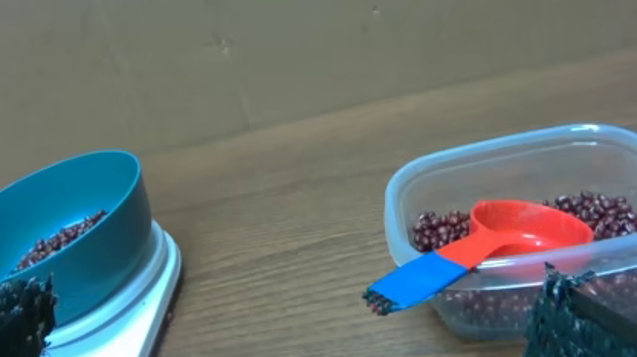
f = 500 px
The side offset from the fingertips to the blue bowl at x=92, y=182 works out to nineteen centimetres to the left.
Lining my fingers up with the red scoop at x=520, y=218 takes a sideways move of fourteen centimetres to the right.
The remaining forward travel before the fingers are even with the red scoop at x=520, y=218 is nineteen centimetres.
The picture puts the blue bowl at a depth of forty-five centimetres.
